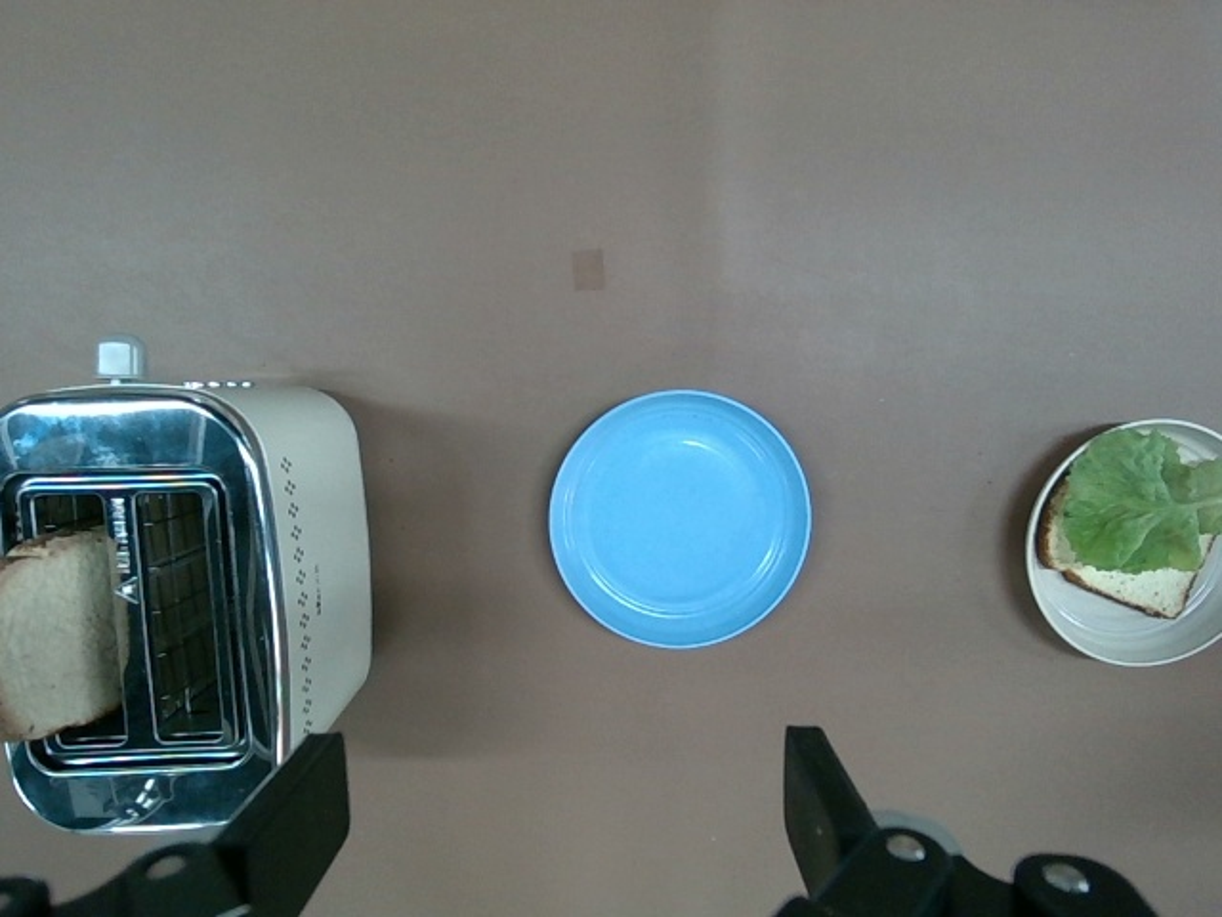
Question: Using a camera-centered coordinate system with x right, y down, z forward, where is the lettuce, in inches?
Answer: (15.7, 1.2, 22.1)

Question: Measured from the camera, what are the coordinates of the toaster along x right, y down, z forward? Please use inches.
Answer: (-8.2, 0.4, 15.3)

Question: Relative to the camera, where is the slice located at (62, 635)? Axes are x right, y down, z forward; units are inches.
Answer: (-11.4, 3.4, 15.0)

